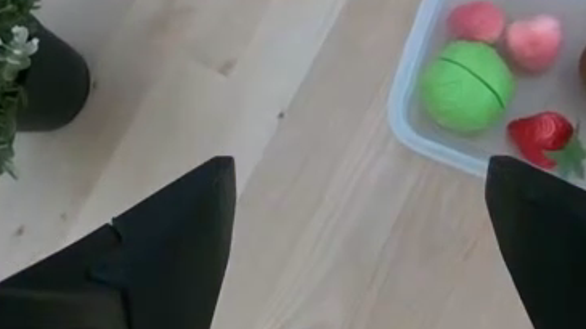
The span of the green ball from edge to edge is 52 millimeters.
Measured from the camera, the green ball is 284 millimeters away.
The small strawberry lies at roughly 284 millimeters from the camera.
